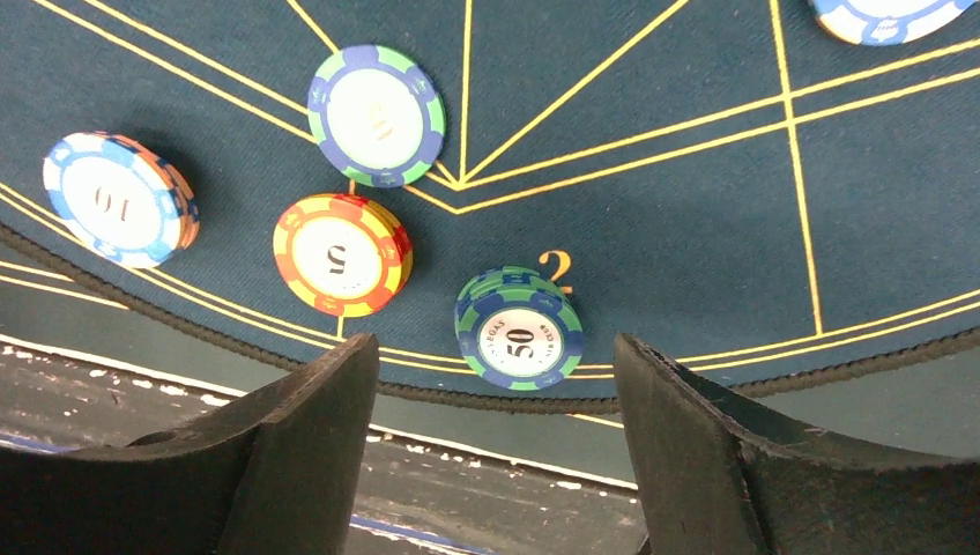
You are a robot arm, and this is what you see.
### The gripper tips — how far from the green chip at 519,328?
18 mm from the fingertips.

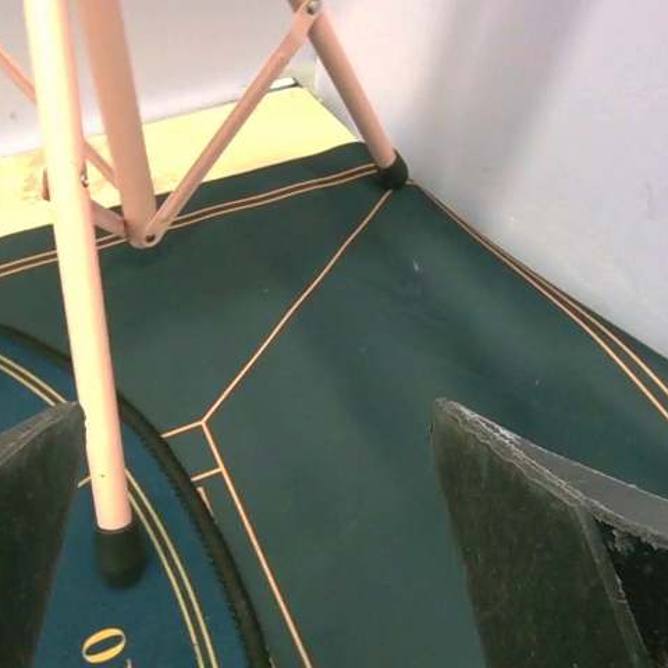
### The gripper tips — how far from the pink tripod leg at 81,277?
93 mm from the fingertips.

